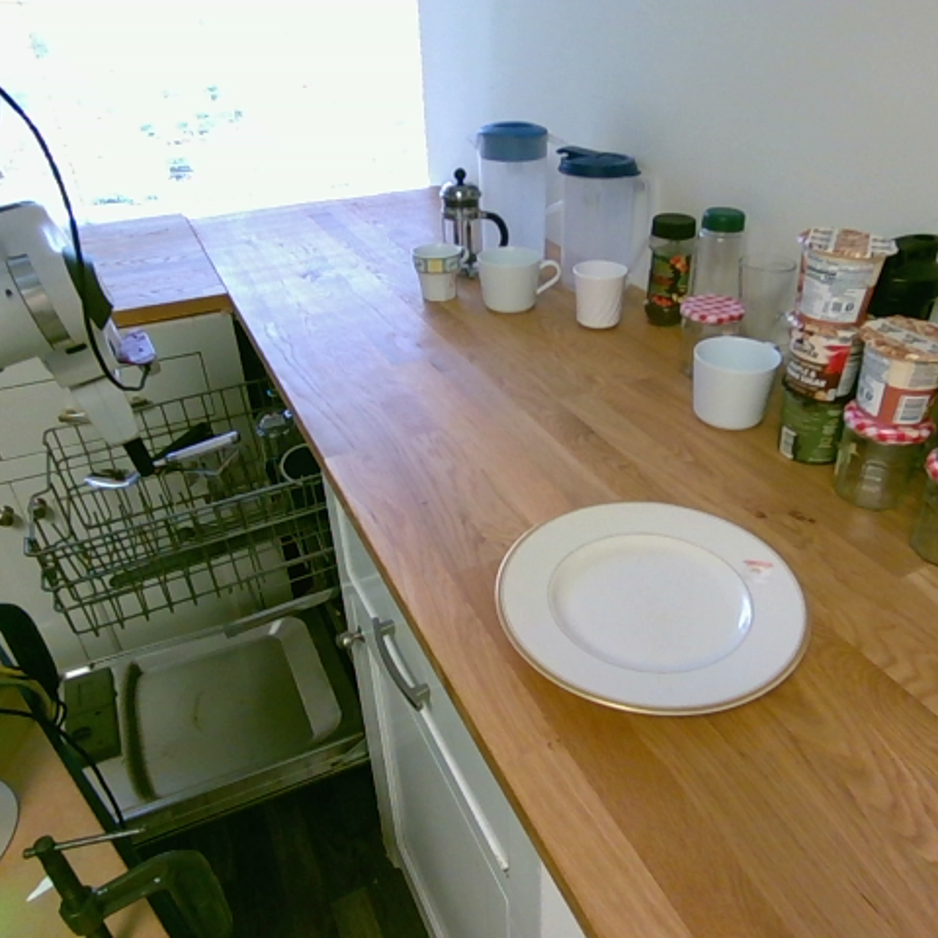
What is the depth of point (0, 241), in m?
0.741
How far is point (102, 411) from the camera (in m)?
0.834
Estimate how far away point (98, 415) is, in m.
0.833
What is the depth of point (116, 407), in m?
0.840
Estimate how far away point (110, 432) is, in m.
0.847
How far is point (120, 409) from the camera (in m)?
0.842
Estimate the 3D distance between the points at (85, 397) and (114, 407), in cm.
3.0
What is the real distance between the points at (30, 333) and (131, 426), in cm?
15.7
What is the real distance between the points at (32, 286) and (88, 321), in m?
0.056
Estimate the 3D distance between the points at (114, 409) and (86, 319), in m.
0.123
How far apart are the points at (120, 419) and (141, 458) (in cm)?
13.7
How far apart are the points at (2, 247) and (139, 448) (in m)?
0.294
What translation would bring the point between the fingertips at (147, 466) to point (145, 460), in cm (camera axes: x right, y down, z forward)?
0.5, -0.8, -1.6
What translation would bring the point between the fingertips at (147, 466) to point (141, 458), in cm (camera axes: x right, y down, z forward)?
0.3, -1.0, -2.1
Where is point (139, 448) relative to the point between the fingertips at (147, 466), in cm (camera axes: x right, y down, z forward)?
0.6, -2.2, -3.1
